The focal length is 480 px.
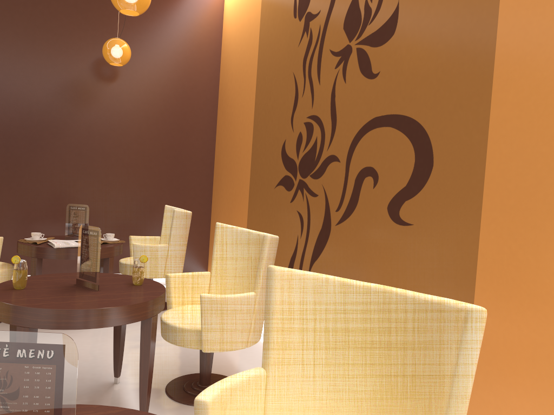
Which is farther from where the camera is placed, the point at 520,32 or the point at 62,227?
the point at 62,227

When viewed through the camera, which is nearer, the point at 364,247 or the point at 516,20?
the point at 516,20

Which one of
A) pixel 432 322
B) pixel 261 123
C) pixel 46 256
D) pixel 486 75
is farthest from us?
pixel 261 123

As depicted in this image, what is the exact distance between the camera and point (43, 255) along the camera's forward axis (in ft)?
12.7

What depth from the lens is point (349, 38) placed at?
311 centimetres

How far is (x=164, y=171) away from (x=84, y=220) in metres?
1.82

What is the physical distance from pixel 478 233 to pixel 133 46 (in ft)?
16.5

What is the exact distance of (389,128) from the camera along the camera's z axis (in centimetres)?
264

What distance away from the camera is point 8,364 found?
2.68 ft

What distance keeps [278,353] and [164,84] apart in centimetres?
500

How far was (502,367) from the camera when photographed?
186cm

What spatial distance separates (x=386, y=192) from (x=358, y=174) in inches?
12.9

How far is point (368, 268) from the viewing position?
9.09 feet

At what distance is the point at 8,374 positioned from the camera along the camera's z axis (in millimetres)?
817

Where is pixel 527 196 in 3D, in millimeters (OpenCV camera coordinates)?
(938, -39, 1794)

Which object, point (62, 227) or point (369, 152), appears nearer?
point (369, 152)

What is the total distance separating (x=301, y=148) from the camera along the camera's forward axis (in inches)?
147

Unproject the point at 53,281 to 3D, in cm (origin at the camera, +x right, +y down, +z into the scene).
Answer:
(-124, 41, 267)

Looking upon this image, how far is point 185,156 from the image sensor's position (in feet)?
20.1

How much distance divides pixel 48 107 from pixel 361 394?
5.12 metres

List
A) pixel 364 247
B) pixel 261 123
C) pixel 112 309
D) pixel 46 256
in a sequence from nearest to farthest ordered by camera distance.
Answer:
pixel 112 309
pixel 364 247
pixel 46 256
pixel 261 123

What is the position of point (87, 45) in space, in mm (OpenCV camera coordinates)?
(-2201, -1892, 5584)

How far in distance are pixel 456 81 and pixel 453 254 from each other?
0.78 meters
